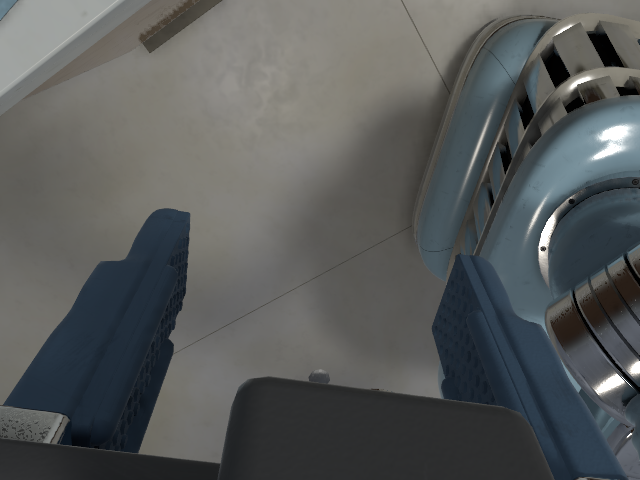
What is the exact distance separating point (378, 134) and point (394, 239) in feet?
0.77

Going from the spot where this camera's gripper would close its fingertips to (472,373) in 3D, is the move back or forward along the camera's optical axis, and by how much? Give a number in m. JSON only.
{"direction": "back", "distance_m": 0.028}

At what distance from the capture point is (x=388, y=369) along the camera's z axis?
4.328ft

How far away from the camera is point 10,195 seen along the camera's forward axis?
3.677 ft

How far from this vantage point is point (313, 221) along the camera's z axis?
1139mm

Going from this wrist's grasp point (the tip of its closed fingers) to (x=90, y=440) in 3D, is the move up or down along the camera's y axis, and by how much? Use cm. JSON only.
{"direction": "down", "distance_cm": 2.2}

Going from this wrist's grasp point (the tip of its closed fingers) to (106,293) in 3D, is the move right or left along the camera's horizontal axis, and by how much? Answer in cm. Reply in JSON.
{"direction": "left", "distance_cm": 4.3}

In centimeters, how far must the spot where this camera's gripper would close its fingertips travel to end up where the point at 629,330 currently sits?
30.8

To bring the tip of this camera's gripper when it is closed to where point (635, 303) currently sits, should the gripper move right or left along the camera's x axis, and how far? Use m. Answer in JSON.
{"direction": "right", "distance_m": 0.218}

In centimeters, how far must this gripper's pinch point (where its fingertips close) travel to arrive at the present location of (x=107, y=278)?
6.2

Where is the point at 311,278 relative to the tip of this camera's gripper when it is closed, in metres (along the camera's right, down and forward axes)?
(-0.018, 0.076, 1.045)

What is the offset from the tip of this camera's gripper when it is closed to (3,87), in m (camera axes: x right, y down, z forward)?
(-0.133, -0.074, 0.071)

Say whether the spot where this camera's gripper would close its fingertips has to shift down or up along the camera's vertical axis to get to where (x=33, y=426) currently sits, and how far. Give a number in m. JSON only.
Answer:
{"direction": "down", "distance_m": 0.018}

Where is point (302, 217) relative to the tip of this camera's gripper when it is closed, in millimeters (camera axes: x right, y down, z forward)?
(-36, -57, 977)

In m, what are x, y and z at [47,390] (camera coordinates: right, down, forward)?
(-0.044, 0.024, 0.087)

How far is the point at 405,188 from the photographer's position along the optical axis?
1.10m

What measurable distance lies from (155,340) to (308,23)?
3.053 feet

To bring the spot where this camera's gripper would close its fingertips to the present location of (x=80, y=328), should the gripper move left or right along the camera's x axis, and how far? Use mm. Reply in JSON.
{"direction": "left", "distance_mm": 44}

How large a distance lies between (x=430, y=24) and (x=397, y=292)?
0.56 metres

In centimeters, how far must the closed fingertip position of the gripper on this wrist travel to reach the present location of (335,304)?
108.6
